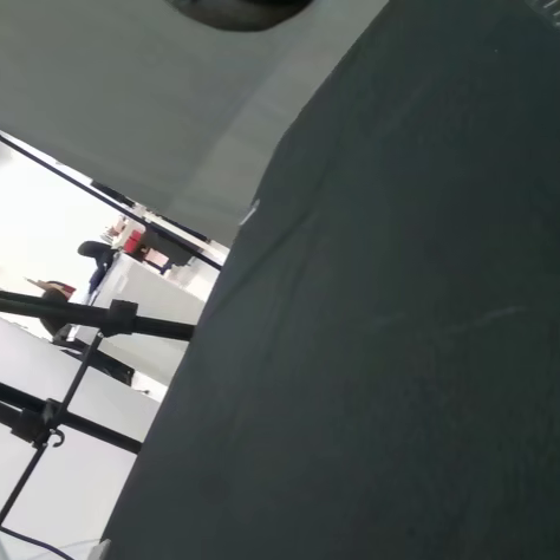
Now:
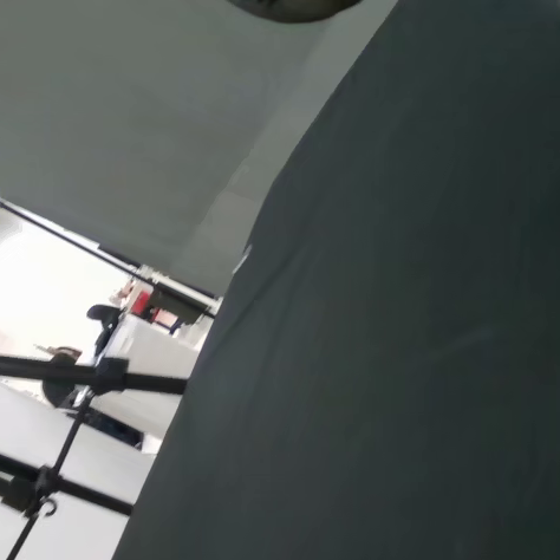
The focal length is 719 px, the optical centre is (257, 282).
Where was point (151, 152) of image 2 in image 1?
[153, 92]
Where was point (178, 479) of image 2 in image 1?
[190, 420]
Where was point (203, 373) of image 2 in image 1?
[211, 324]
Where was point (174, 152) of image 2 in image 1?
[176, 94]
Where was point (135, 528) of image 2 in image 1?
[145, 463]
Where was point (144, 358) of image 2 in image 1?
[138, 297]
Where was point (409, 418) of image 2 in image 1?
[425, 383]
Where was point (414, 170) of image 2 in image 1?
[433, 147]
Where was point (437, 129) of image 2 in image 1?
[458, 109]
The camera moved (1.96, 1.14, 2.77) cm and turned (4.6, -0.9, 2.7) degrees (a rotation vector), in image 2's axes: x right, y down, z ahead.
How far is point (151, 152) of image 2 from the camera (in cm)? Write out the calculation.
Same point in image 1: (153, 92)
Lens distortion: small
Without the rotation = (153, 92) rotated by (-4.6, 0.9, -2.7) degrees = (159, 158)
Parallax in x = 159 - 151 = 8 px, too small to triangulate
Depth by eye: about 208.0 cm
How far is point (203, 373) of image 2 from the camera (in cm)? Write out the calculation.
Same point in image 1: (211, 324)
Lens distortion: small
Without the rotation = (211, 324) rotated by (-4.6, 0.9, -2.7) degrees = (225, 384)
Parallax in x = 225 - 203 = 22 px
Pixels from centre = 225 - 257 = -32 px
Depth = (focal length * move right - pixels from centre * move ahead) / parallax = (719 * 1.96 - (-32) * 2.77) / 22 = (1409.24 - (-88.64)) / 22 = 1497.88 / 22 = 68.1 cm
